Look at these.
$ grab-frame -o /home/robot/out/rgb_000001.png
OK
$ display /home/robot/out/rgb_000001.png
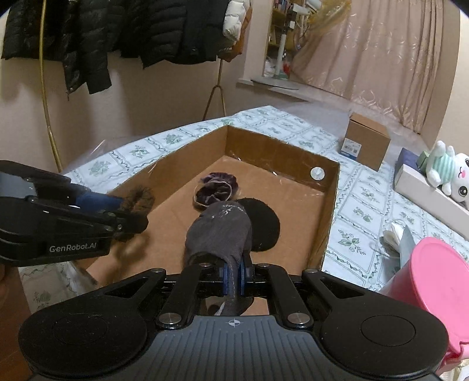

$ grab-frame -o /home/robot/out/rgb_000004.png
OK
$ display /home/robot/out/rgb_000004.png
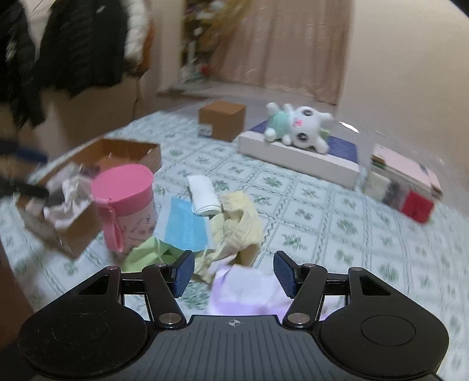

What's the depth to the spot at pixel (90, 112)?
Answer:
131.2 cm
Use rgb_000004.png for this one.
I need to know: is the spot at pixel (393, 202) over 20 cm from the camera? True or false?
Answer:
True
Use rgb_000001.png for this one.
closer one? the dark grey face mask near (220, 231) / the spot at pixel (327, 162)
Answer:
The dark grey face mask near (220, 231)
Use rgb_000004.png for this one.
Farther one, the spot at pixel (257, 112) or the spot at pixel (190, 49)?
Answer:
The spot at pixel (190, 49)
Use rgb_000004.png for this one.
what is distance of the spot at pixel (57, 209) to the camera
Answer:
29.0 cm
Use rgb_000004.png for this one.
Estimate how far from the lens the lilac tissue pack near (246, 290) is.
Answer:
22.0 cm
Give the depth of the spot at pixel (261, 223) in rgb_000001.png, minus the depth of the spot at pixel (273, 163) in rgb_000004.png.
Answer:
-34.3 cm
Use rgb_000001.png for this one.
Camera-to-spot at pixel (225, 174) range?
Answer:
31.2 cm
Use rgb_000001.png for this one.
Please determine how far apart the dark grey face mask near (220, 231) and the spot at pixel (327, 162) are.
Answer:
26.5 cm
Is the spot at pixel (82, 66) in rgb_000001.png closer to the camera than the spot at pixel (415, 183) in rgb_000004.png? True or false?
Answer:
False
